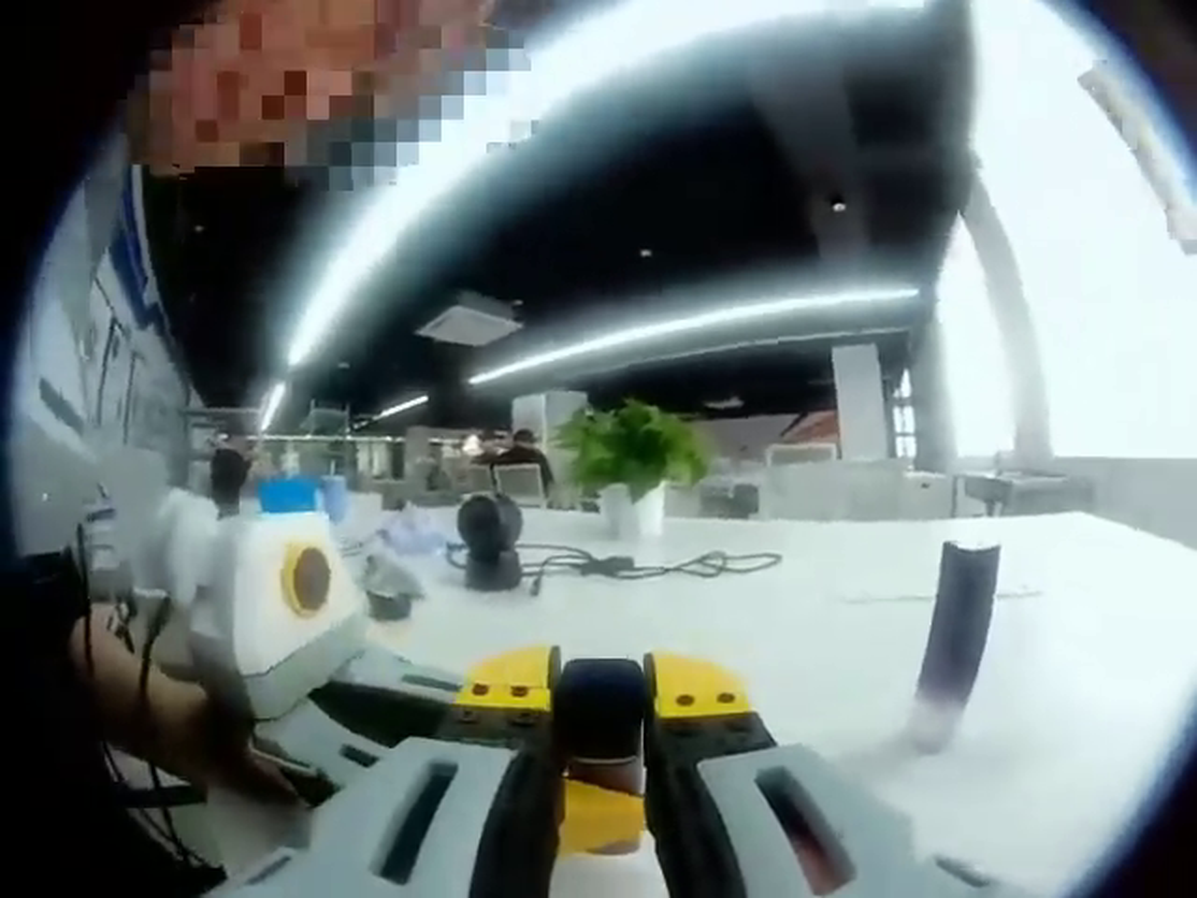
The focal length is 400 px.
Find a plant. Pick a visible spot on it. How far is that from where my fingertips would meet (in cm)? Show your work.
Where the fingertips would meet: pixel (651, 623), depth: about 12.8 cm
Plant: pixel (642, 448), depth: about 86.2 cm
Ahead = object depth - fingertip depth = 86.2 - 12.8 = 73.4 cm
Right of the fingertips: about 4.0 cm
Down from the fingertips: about -8.2 cm
Straight-line distance = sqrt(ahead^2 + right^2 + down^2) = sqrt(73.4^2 + 4.0^2 + (-8.2)^2) = 74.0 cm
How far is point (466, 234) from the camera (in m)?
2.613
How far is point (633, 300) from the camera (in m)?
3.828
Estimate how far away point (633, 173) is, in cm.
209.6
